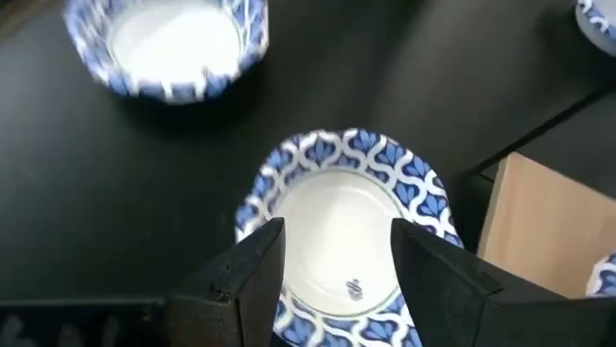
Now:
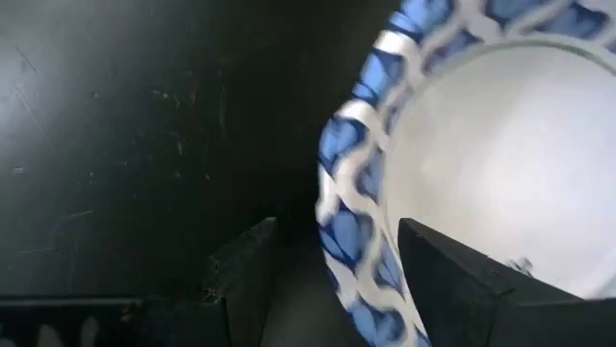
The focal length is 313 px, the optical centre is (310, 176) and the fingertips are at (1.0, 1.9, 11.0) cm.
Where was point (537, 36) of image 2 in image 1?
[334, 166]
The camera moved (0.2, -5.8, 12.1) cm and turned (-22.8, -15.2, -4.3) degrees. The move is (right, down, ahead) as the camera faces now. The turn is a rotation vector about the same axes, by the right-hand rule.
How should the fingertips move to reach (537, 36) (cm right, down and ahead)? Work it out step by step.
In image 1: (334, 166)
Lens distortion: small
Without the rotation = (334, 166) rotated by (22.8, 15.2, 4.3) degrees = (436, 33)
Shift in x = 436 - 537 = -101 px
Pixels from centre = 436 - 310 = 126 px
Depth = (focal length * move right - pixels from centre * move ahead) / shift = (313 * 0.2 - 126 * 12.1) / (-101) = (62.6 - 1524.6) / (-101) = -1462 / (-101) = 14.5 cm
Right of the camera: about 10.7 cm
Down from the camera: about -6.6 cm
Offset = (right, down, depth) - fingertips = (10.7, -6.6, 14.5) - (1.0, 1.9, 11.0) = (9.7, -8.5, 3.5) cm
Would the fingertips close on that exact spot? no
